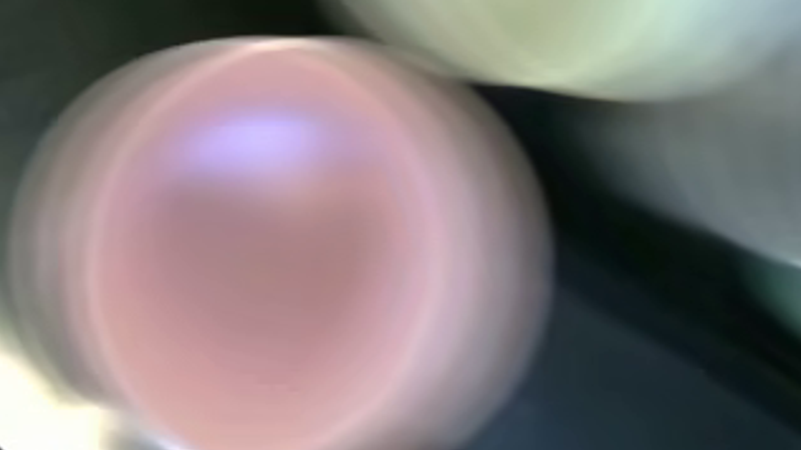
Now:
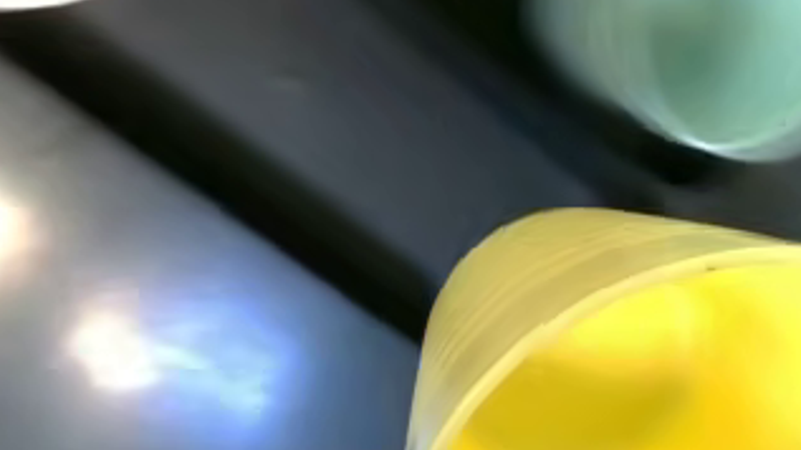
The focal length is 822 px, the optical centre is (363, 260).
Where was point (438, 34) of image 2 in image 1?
[683, 313]
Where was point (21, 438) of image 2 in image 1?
out of view
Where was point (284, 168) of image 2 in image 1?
out of view
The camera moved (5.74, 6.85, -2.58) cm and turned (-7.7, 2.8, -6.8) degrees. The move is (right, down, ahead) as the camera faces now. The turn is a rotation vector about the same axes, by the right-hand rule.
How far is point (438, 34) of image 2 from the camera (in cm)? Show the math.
In image 1: (683, 313)
Lens distortion: small
With the camera's turn undone = (683, 313) rotated by (7.7, -2.8, 6.8) degrees = (635, 237)
Disparity in y = 237 − 34 = 203 px
Pixels from centre = 237 − 260 = -23 px
Depth = (focal length × move down − pixels from centre × move ahead) / disparity = (822 × 6.85 − (-23) × (-2.58)) / 203 = (5630.7 − 59.34) / 203 = 5571.36 / 203 = 27.4 cm
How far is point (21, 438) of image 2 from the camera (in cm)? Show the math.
In image 1: out of view, so can't triangulate
Depth ≈ 28.0 cm
